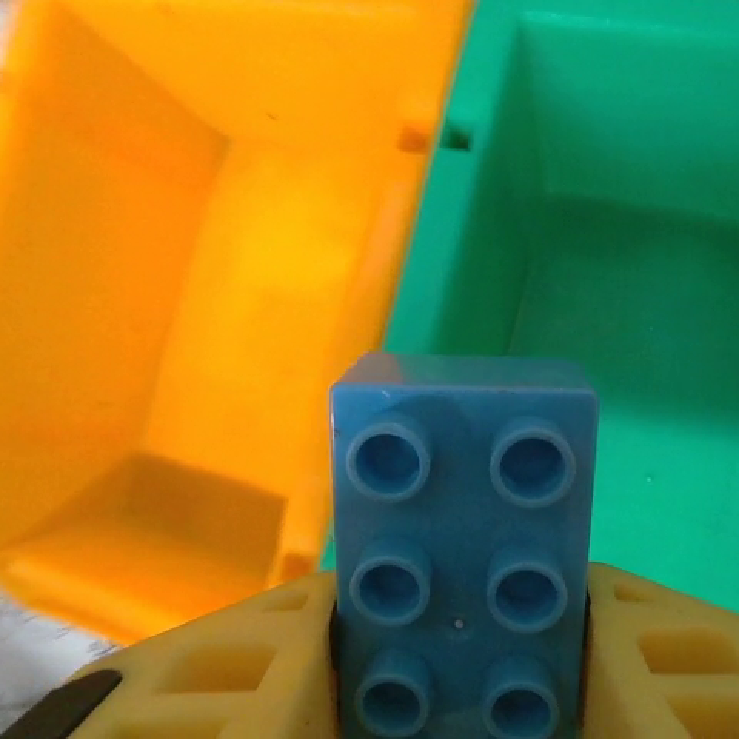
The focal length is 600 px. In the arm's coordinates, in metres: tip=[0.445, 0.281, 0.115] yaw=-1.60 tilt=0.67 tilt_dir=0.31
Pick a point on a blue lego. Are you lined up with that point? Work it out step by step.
Blue lego: pixel (464, 555)
Spot straight below the gripper: (455, 598)
Error right in the image ≈ 0.008 m
Error up in the image ≈ 0.009 m
Image right, in the arm's axes = (cos(yaw), sin(yaw)) = (cos(-1.60), sin(-1.60)) = (-0.029, -1.000)
Image up, in the arm's axes = (-sin(yaw), cos(yaw)) = (1.000, -0.029)
Move = error right × image right + error up × image up = 0.008 × (-0.029, -1.000) + 0.009 × (1.000, -0.029) = (0.009, -0.008) m
Target = tip + move = (0.445, 0.281) + (0.009, -0.008) = (0.454, 0.273) m
Distance to move = √(0.009² + (-0.008)²) = 0.012 m
Lined up (within 0.02 m)? 0.012 < 0.02, so yes
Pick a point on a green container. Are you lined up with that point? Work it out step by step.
Green container: pixel (692, 354)
Spot straight below the gripper: (455, 598)
Error right in the image ≈ 0.049 m
Error up in the image ≈ 0.052 m
Image right, in the arm's axes = (cos(yaw), sin(yaw)) = (cos(-1.60), sin(-1.60)) = (-0.029, -1.000)
Image up, in the arm's axes = (-sin(yaw), cos(yaw)) = (1.000, -0.029)
Move = error right × image right + error up × image up = 0.049 × (-0.029, -1.000) + 0.052 × (1.000, -0.029) = (0.051, -0.051) m
Target = tip + move = (0.445, 0.281) + (0.051, -0.051) = (0.496, 0.230) m
Distance to move = √(0.051² + (-0.051)²) = 0.072 m
Lined up (within 0.02 m)? 0.072 ≥ 0.02, so no
